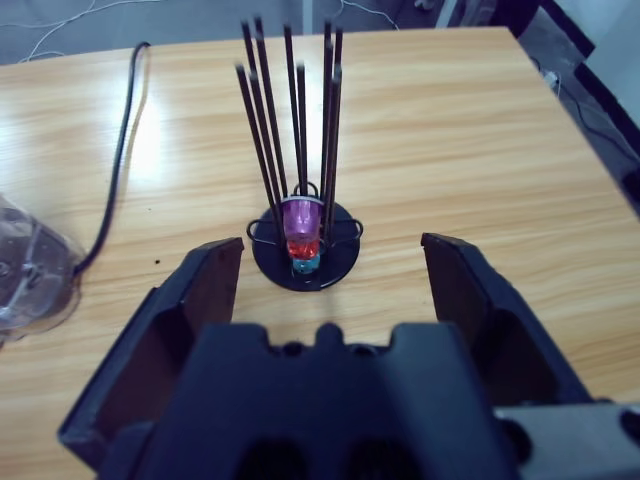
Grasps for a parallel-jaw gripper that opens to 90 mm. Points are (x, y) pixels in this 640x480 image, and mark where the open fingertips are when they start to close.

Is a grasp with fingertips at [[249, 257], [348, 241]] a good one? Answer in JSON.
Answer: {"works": false, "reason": "off_balance"}

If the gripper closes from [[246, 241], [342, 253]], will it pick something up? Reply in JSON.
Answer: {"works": false, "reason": "off_balance"}

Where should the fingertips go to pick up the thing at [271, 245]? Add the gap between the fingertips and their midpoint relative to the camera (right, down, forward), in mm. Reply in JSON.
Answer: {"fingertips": [[227, 129], [357, 127]], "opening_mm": 80, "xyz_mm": [-21, -77, 182]}

